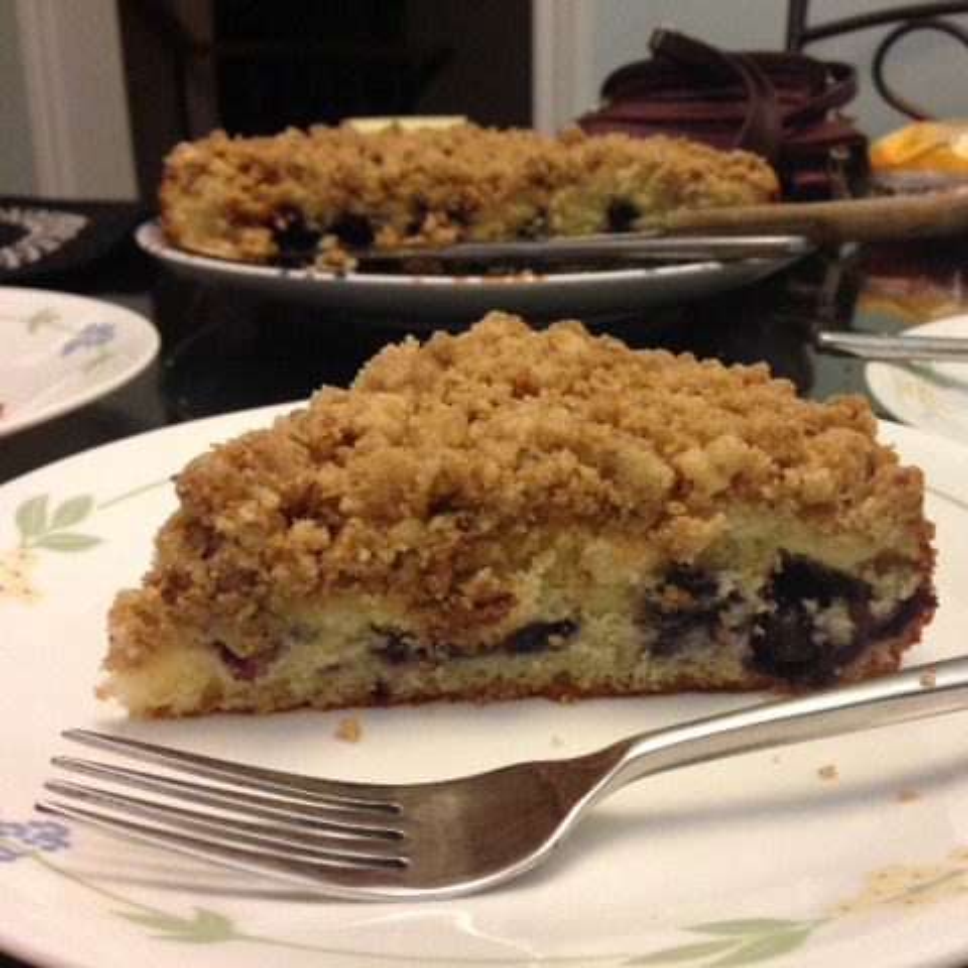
the white dinner plate near (468, 289) size along longest axis:
10.6 inches
proximity winner the white dinner plate near (468, 289) vs the bag strap near (733, 71):
the white dinner plate
the brown leather bag near (743, 109)–the white dinner plate near (468, 289) distance:
16.4 inches
